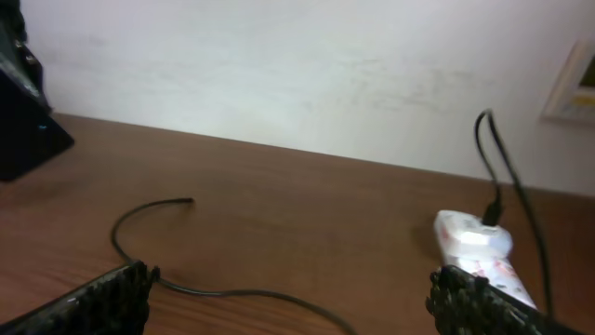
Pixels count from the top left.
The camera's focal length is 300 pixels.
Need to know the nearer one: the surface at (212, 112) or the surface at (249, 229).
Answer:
the surface at (249, 229)
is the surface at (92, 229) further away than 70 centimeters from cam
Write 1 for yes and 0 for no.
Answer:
0
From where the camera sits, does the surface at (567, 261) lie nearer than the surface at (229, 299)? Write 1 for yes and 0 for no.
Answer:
0
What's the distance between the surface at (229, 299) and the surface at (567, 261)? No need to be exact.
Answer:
44 centimeters
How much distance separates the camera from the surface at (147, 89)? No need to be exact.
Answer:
65 centimeters
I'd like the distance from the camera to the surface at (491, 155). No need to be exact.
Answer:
58 centimeters
